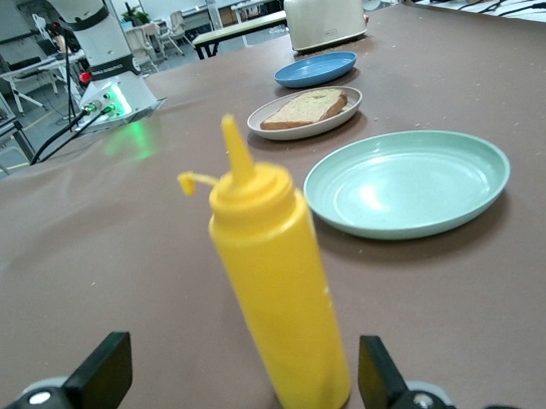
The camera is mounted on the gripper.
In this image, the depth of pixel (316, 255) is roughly 7.2 in.
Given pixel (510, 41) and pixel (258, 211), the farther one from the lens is pixel (510, 41).
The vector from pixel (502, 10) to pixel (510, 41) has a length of 14.3 in.
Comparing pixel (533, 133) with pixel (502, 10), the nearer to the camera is pixel (533, 133).
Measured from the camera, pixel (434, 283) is 11.6 in away.
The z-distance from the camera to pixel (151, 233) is 18.7 in.
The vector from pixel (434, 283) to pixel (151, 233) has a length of 12.9 in.
